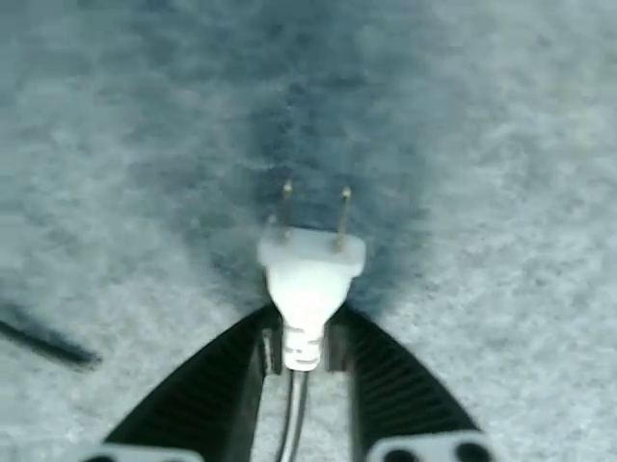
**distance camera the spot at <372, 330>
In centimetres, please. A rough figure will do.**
11 centimeters.

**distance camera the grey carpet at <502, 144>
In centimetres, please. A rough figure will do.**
9 centimeters.

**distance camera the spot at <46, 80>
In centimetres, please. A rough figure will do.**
9 centimeters.

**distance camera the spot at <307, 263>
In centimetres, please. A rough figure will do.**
9 centimeters.

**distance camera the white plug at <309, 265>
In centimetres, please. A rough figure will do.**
9 centimeters.

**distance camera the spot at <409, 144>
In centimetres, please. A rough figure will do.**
9 centimeters.

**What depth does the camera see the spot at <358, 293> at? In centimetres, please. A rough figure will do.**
11 centimeters.

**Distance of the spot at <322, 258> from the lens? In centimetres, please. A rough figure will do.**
9 centimeters.

